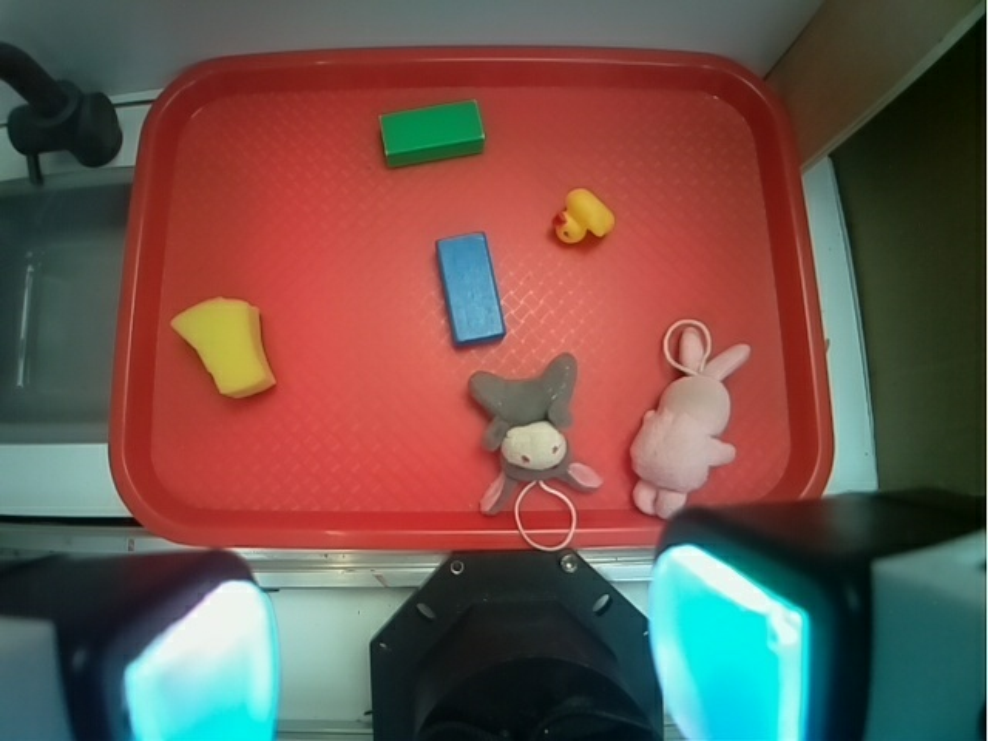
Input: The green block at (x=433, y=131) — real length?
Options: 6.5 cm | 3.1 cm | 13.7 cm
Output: 6.5 cm
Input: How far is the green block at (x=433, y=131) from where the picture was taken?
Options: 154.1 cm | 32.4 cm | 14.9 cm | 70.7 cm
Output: 32.4 cm
